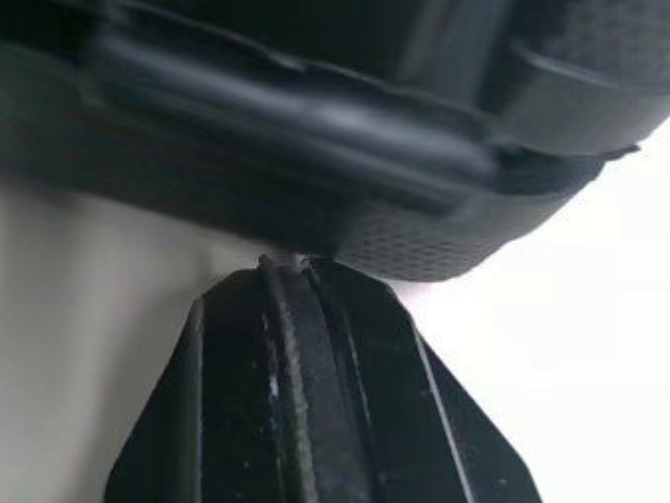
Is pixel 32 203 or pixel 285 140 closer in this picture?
pixel 285 140

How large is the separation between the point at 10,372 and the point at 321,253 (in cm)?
3.8

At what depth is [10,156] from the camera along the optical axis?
0.273 feet

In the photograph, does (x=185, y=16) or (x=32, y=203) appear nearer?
(x=185, y=16)

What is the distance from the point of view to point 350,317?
2.78 inches

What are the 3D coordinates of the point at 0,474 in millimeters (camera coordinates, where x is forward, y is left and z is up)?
(80, 35, -24)

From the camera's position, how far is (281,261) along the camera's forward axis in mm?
95

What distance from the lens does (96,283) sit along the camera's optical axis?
0.297 feet

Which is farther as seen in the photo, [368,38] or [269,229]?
[269,229]

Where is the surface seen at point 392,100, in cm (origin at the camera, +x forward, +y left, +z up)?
(6.2, -0.4, 1.2)

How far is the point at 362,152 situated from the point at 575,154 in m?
0.017

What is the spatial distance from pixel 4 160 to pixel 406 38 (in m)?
0.051

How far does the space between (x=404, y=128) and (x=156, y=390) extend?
31 millimetres

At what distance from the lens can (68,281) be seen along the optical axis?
89mm

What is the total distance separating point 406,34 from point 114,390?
52 millimetres

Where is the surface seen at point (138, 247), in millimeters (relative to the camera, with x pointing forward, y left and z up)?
(94, 24, 0)

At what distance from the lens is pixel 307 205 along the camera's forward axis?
81 mm

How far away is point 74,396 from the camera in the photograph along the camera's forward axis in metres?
0.085

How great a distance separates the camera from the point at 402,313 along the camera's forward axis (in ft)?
0.236

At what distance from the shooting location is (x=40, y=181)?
90mm

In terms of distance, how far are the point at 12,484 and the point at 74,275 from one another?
0.94 inches
